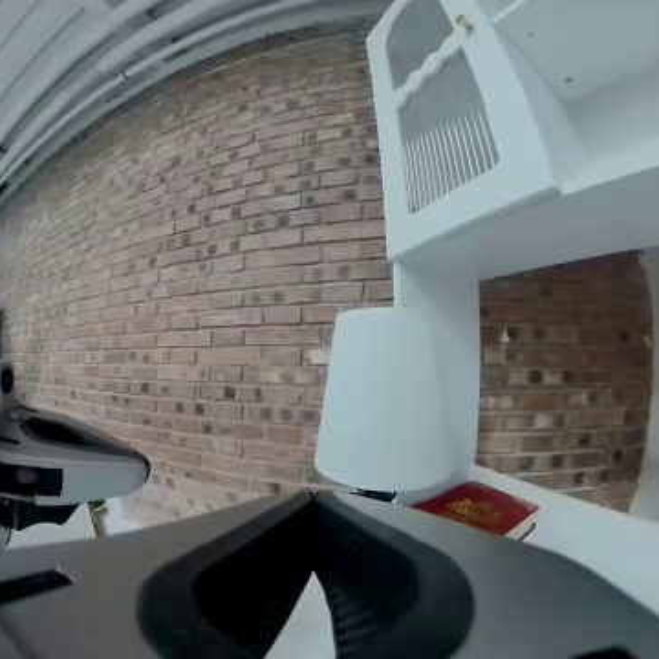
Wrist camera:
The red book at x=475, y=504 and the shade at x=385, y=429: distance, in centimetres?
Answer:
36.9 cm
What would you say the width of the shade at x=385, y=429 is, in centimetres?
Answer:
12.4 cm
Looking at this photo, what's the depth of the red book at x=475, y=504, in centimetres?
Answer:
45.3 cm
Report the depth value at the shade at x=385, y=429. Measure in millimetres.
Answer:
255 mm
